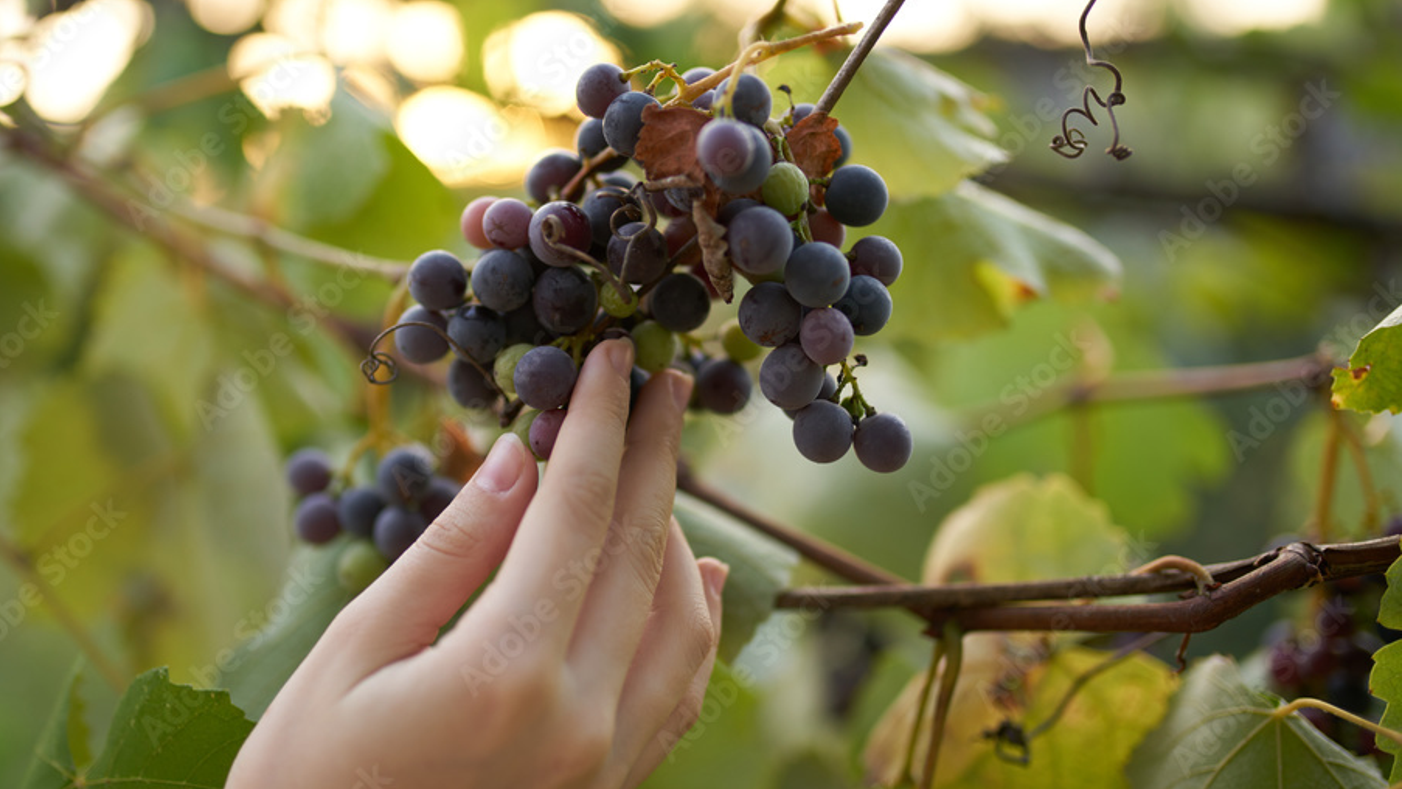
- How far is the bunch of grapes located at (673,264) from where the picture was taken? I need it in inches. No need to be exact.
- 13 in.
